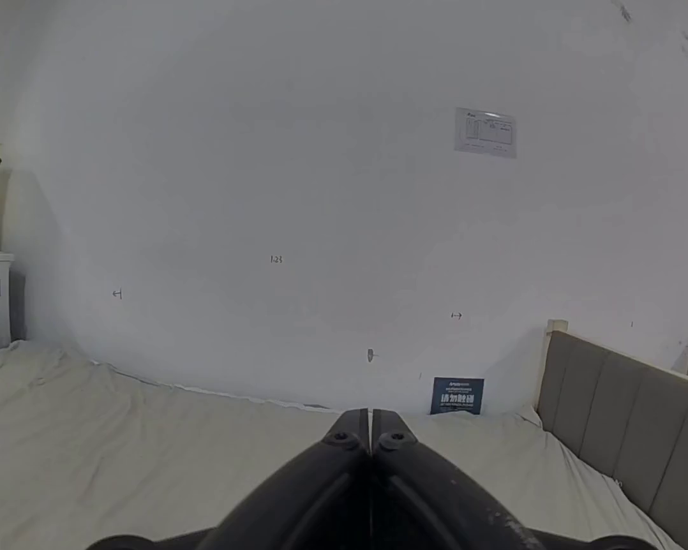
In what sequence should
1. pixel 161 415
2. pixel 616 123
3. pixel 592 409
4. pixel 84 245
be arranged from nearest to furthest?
pixel 592 409, pixel 161 415, pixel 616 123, pixel 84 245

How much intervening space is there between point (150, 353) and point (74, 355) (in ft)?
1.085

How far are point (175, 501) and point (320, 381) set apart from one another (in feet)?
2.248

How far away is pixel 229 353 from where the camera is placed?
3.944ft

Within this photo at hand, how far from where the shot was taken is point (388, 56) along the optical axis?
3.706 ft

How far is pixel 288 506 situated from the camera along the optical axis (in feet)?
0.210

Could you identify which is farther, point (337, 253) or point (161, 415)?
point (337, 253)

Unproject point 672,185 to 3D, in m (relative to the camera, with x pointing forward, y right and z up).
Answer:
(1.056, 1.364, 0.362)

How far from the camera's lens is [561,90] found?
42.89 inches

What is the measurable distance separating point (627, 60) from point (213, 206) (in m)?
1.814

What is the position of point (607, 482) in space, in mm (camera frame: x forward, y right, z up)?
(551, 545, -457)

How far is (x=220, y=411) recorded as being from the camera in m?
0.985

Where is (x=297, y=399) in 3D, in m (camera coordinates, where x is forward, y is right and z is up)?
(1.190, -0.162, -0.425)

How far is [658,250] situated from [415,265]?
1027mm

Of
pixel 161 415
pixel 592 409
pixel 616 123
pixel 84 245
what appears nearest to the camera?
pixel 592 409

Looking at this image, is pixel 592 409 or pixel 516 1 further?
pixel 516 1

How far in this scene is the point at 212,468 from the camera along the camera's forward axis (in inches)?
26.89

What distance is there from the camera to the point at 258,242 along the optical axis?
118.5cm

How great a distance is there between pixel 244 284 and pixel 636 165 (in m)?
1.564

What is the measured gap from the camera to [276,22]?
1.145 m

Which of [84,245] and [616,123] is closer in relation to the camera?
[616,123]

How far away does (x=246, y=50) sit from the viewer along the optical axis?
1157 millimetres

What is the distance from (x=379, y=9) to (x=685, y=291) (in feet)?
5.608
